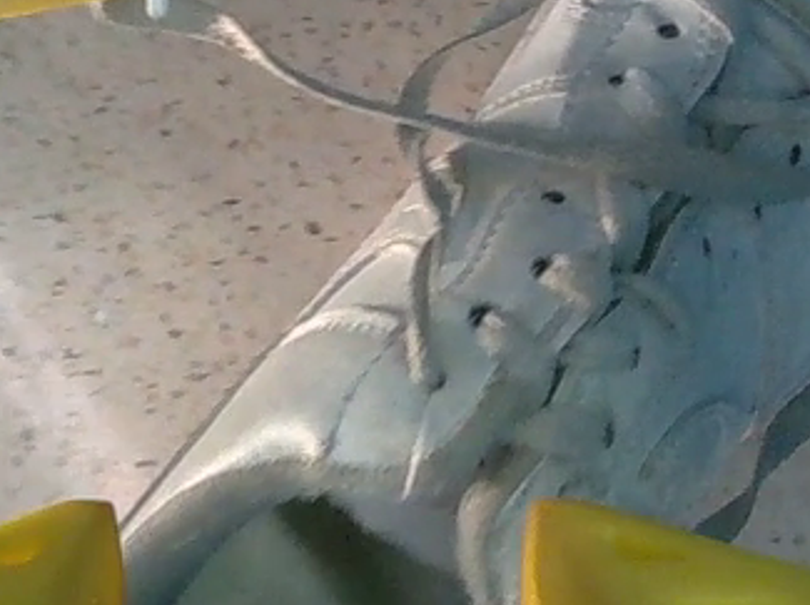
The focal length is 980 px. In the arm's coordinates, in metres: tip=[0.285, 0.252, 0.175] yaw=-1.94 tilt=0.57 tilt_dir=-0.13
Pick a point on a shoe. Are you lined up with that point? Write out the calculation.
Shoe: pixel (614, 302)
Spot straight below the gripper: (370, 454)
Gap right in the picture ≈ 0.038 m
Gap up in the picture ≈ 0.021 m
Picture right, in the arm's axes = (cos(yaw), sin(yaw)) = (cos(-1.94), sin(-1.94)) = (-0.361, -0.933)
Picture up, in the arm's axes = (-sin(yaw), cos(yaw)) = (0.933, -0.361)
Move = gap right · picture right + gap up · picture up = 0.038 · (-0.361, -0.933) + 0.021 · (0.933, -0.361) = (0.006, -0.043) m
New position = tip + move = (0.285, 0.252) + (0.006, -0.043) = (0.291, 0.209) m
Distance to move = √(0.006² + (-0.043)²) = 0.043 m
Lined up (within 0.02 m)? 0.043 ≥ 0.02, so no
